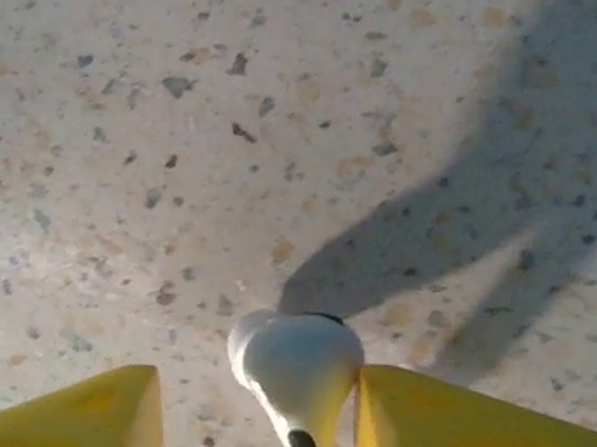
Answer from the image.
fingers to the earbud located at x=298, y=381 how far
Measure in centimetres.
0.6 centimeters.
